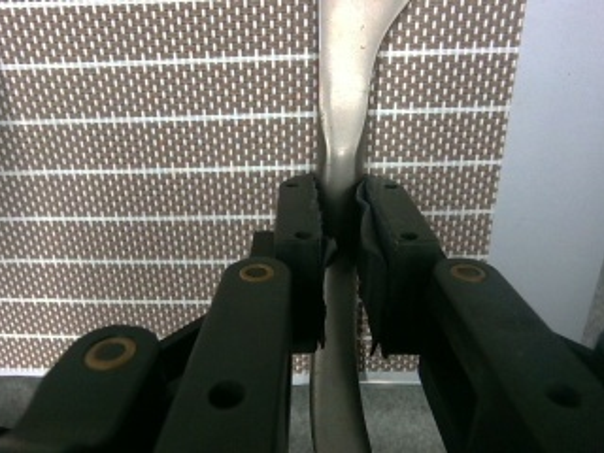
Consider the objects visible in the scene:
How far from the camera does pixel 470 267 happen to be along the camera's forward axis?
7.5 centimetres

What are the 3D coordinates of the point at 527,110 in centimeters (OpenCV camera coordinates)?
(5.4, -2.8, 9.6)

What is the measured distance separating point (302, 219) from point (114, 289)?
0.227 ft

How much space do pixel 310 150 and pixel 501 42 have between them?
4.9 centimetres

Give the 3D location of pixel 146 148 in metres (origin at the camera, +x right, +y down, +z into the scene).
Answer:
(-0.039, -0.020, 0.104)

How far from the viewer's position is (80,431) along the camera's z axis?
0.048m

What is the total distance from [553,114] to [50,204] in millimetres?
130

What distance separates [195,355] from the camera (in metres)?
0.057

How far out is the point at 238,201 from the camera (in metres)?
0.108

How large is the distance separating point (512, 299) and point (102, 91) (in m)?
0.099

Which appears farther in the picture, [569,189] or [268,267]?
[569,189]

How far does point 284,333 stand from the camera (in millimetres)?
62

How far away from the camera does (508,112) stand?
0.316ft

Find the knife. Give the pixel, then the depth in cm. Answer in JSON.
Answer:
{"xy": [346, 121], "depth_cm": 9.5}

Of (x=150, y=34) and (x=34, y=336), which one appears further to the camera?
(x=34, y=336)

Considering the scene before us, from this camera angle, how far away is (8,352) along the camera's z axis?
131 mm

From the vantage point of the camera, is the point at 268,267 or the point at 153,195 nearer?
the point at 268,267

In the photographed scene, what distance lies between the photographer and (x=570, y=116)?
0.315 feet
